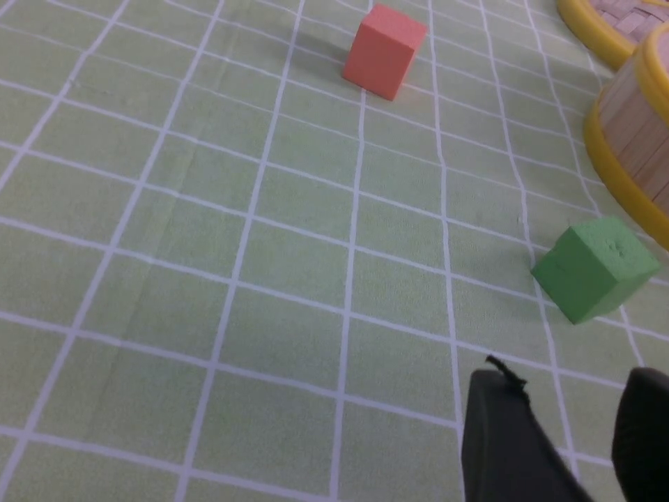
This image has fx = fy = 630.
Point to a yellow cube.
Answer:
no yellow cube visible
